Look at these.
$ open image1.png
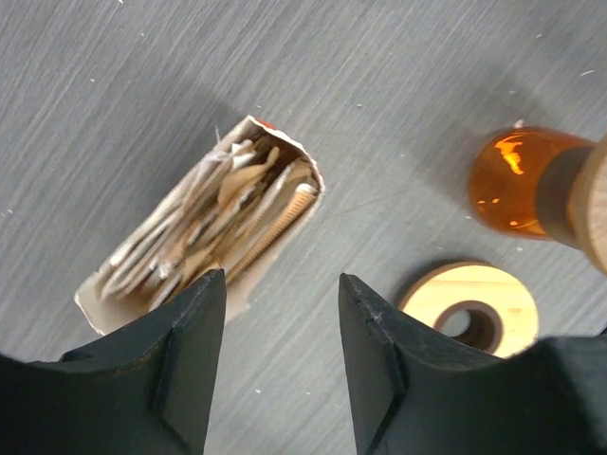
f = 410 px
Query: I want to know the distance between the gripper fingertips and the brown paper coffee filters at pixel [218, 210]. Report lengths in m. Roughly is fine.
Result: 0.06
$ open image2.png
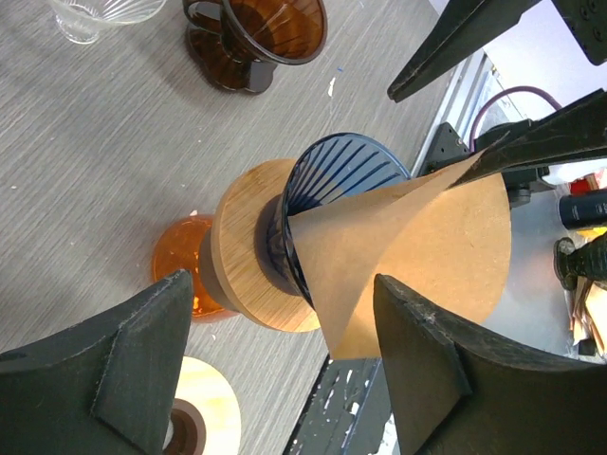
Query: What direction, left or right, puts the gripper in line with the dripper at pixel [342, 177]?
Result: right
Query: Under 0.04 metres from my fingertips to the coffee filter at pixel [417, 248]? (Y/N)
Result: N
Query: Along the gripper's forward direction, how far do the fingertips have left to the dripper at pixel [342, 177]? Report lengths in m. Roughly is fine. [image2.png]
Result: 0.08
